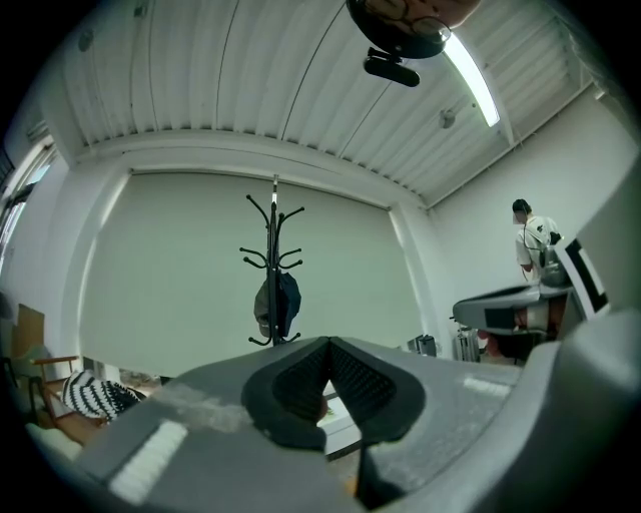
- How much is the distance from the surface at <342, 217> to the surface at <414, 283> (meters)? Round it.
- 1.23m
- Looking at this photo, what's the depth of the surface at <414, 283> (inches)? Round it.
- 70in
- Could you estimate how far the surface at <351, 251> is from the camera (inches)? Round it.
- 60in
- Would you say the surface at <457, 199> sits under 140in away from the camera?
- yes
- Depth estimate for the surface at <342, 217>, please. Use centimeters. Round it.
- 167cm
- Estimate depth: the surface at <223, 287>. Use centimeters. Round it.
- 94cm
